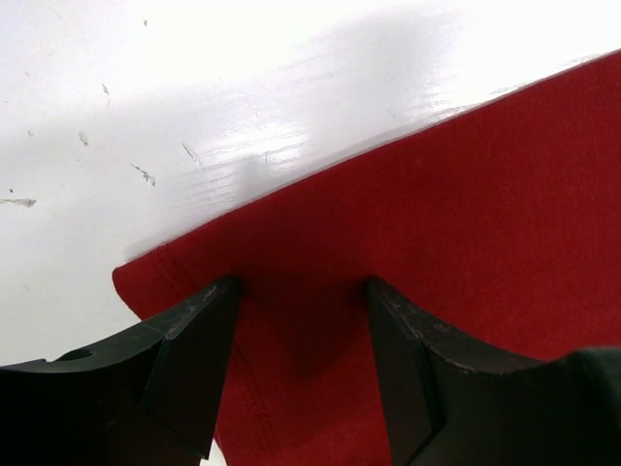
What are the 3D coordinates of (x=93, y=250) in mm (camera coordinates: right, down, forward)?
(-89, 5, 153)

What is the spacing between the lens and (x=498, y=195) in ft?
0.45

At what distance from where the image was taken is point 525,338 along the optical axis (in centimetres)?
14.9

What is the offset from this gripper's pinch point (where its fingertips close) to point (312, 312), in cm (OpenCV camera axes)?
(0.6, 1.3, 0.1)

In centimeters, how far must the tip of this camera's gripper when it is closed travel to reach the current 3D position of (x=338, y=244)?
2.2

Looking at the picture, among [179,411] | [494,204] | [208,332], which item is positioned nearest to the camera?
[179,411]

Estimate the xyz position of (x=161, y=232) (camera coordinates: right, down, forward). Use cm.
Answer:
(-6.0, -0.2, 14.9)

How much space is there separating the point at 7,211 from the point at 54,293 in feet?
0.12

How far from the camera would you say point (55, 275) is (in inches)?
6.17

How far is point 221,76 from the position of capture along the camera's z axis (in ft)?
0.43

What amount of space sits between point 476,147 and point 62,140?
152 millimetres

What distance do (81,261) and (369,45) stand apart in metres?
0.14

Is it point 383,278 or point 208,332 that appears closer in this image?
point 208,332

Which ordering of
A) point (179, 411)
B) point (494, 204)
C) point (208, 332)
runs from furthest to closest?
point (494, 204) > point (208, 332) > point (179, 411)

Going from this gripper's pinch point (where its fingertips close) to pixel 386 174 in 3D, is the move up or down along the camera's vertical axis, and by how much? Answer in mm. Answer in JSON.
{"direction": "up", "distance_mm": 39}

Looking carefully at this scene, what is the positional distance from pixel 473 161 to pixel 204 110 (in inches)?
3.85

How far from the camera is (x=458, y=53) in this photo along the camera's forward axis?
0.13 meters

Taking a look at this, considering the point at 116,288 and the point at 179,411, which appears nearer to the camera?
the point at 179,411

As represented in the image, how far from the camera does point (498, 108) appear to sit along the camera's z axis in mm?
129

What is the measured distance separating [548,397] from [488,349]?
0.04 meters

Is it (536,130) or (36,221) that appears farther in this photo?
(36,221)

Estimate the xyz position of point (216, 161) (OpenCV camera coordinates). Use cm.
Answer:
(-3.6, -2.9, 14.1)

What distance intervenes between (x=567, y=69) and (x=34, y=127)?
191 mm

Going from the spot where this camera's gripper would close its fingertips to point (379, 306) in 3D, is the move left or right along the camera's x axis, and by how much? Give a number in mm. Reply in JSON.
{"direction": "right", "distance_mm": 26}

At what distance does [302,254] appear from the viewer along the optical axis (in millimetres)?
144

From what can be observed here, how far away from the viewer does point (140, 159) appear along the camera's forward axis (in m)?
0.14

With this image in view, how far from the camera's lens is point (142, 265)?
0.15 metres
